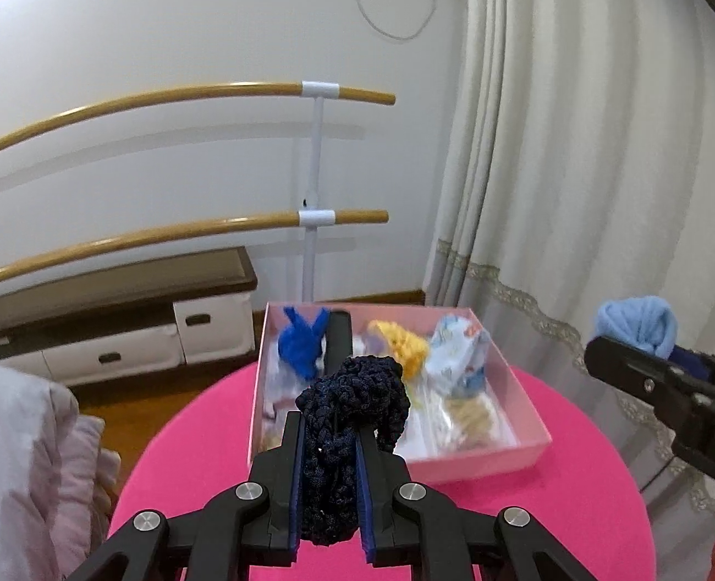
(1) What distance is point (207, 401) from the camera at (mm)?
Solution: It's 360mm away.
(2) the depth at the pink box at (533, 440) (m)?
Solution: Roughly 0.312m.
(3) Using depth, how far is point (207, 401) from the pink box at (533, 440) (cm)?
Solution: approx 37.3cm
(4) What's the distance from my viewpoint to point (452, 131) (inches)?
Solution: Approximately 63.7in.
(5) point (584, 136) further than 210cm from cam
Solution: No
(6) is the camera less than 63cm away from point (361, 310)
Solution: Yes
